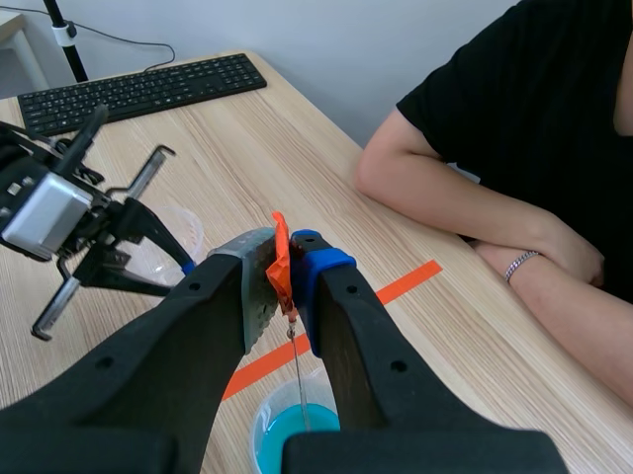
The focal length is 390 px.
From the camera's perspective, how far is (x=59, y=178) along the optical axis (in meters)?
0.225

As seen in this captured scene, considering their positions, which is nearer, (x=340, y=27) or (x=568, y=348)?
(x=568, y=348)

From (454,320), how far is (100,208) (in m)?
0.388

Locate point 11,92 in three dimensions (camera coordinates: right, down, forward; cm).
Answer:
(-78.3, -36.0, 96.1)

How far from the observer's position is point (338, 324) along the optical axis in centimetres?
8.5

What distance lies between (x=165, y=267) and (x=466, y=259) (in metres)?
0.389

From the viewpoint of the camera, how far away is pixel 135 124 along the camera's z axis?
0.656 m

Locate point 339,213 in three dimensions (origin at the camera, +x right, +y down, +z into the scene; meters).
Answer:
(0.024, -0.031, 0.562)

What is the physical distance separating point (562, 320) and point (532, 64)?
0.301 m

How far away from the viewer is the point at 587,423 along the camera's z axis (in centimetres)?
39.7

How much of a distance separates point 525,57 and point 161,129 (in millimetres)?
550

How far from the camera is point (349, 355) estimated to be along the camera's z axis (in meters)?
0.077

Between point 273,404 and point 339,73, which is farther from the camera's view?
point 339,73

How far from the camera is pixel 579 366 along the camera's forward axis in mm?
436

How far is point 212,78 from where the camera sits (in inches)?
29.25

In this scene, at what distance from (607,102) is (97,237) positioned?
20.50 inches

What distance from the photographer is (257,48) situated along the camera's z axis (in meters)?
0.848

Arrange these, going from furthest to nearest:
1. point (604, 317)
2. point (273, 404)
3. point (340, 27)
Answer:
point (340, 27), point (604, 317), point (273, 404)

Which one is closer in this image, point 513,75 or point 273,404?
point 273,404

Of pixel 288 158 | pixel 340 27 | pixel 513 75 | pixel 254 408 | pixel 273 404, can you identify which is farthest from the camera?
pixel 340 27

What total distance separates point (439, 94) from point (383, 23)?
0.364m

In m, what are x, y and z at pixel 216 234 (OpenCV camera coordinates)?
(-0.143, -0.001, 0.520)

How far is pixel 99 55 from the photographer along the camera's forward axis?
36.39 inches
